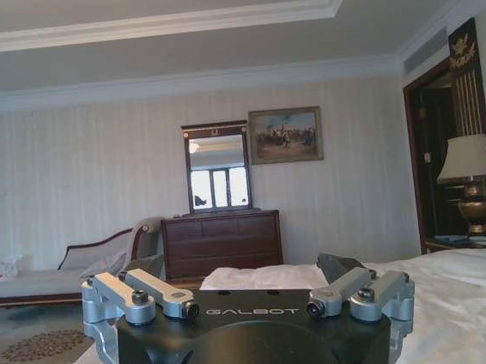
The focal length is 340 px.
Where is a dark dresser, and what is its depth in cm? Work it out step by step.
Location: (221, 244)
Opposite edges: (163, 251), (281, 240)
Size in the image = √((281 - 163)² + (251 - 240)²) = 119 px
Physical size ≈ 114.3 cm
Distance = focal length × physical size / size in the image = 340 × 114.3 / 119 = 326.6 cm
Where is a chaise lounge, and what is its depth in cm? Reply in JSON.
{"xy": [51, 276], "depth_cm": 327.5}
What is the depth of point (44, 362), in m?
2.284
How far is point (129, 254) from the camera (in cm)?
305.9
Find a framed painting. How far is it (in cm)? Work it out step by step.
Location: (287, 135)
Opposite edges: (249, 138), (320, 133)
Size in the image = √((320 - 249)² + (138 - 133)²) = 71 px
Physical size ≈ 79.2 cm
Distance = focal length × physical size / size in the image = 340 × 79.2 / 71 = 379.3 cm
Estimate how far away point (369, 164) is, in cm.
373.5
